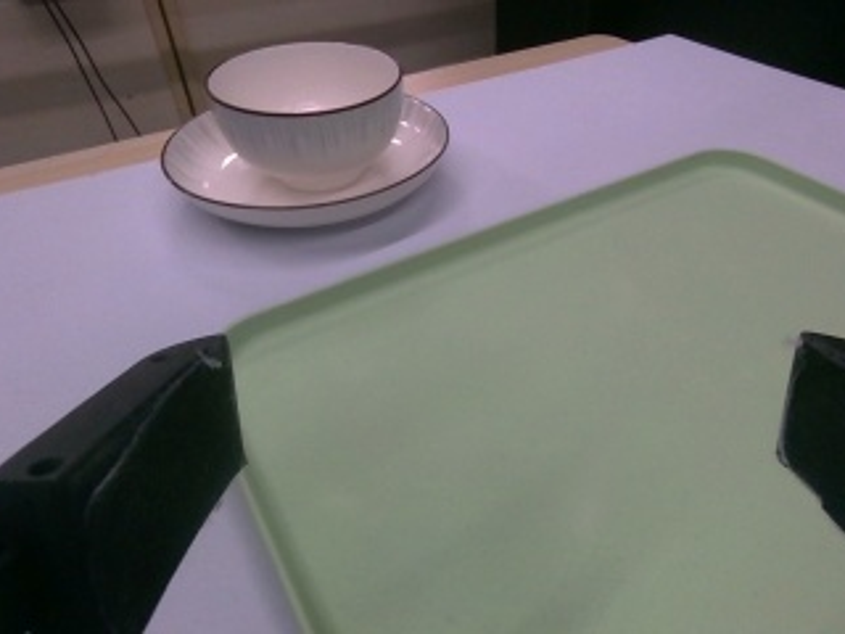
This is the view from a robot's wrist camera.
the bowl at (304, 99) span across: 100 mm.
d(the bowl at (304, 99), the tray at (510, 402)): 264 mm.
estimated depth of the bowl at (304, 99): 386 mm.
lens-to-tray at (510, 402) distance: 243 mm.
